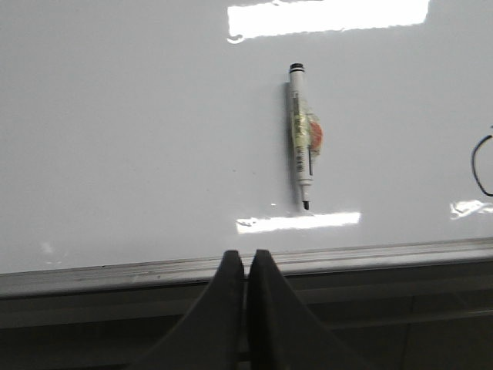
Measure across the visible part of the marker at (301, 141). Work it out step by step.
True size ≈ 13.4 cm
Opposite edges: (297, 63), (305, 208)
Size in pixels = √((305 − 297)² + (208 − 63)²) = 145 px
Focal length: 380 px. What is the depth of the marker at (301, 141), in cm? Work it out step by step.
Depth = focal length × true size / size in pixels = 380 × 13.4 / 145 = 35.1 cm
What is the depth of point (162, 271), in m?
0.336
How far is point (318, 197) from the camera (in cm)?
36.0
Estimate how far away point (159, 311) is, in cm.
35.9
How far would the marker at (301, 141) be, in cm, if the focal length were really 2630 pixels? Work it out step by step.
Depth = focal length × true size / size in pixels = 2630 × 13.4 / 145 = 243.0 cm
